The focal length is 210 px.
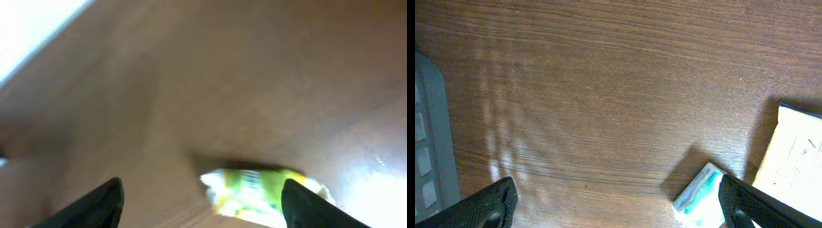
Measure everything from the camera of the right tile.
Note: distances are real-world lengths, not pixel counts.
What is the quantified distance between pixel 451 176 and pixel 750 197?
32.0 cm

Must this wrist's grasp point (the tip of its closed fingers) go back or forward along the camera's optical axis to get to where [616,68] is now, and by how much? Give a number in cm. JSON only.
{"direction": "forward", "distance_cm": 13.7}

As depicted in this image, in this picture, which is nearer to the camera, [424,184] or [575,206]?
[424,184]

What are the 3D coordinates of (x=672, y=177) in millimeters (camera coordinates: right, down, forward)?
(67, 80, 258)

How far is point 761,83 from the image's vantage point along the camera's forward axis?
0.230 metres

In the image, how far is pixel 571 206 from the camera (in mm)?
272

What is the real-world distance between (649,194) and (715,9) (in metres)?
0.227

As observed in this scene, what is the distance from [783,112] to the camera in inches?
9.11

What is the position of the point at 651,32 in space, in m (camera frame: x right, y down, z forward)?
(0.035, -0.089, 0.223)

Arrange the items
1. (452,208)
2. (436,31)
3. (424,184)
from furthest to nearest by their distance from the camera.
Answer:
(436,31)
(424,184)
(452,208)

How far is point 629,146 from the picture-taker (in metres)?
0.251

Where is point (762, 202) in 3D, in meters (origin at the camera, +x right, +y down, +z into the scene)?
(0.049, 0.031, 0.071)

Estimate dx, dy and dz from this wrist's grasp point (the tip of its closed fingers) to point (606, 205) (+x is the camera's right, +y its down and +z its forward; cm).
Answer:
(-1.7, 8.5, 17.4)

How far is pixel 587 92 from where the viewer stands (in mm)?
239

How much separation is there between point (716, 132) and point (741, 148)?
3.7cm

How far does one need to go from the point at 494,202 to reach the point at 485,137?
21.4cm

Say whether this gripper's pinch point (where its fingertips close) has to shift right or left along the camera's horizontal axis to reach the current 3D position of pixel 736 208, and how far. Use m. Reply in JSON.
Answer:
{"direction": "right", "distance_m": 0.047}

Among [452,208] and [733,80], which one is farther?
[733,80]

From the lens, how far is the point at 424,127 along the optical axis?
0.214 meters

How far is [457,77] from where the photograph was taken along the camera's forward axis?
24.2cm

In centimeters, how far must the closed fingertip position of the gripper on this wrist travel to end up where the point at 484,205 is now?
5.2

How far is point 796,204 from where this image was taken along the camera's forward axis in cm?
25.8

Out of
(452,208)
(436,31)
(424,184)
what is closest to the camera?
(452,208)

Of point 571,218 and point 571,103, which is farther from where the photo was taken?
point 571,218

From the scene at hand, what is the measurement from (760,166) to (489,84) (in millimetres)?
341

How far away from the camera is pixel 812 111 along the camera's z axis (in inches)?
9.20

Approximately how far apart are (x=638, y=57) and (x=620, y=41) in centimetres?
2.7
